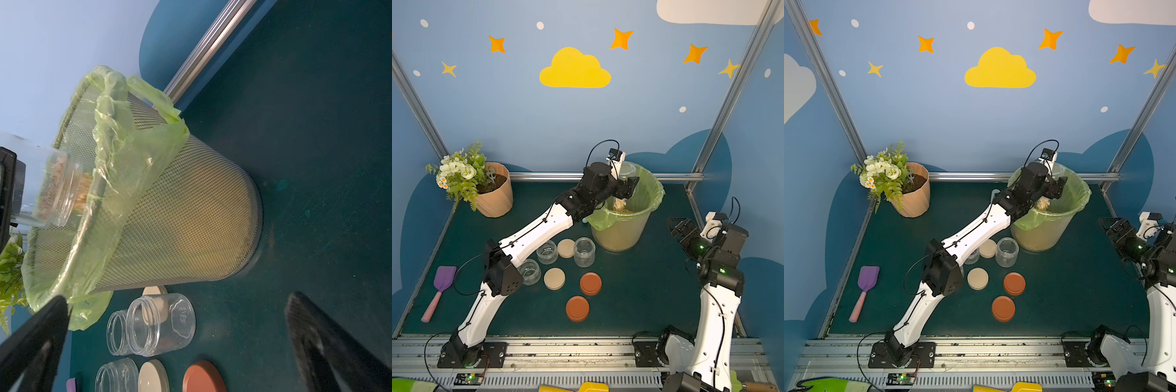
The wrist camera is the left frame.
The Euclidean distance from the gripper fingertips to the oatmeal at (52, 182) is 185 mm.
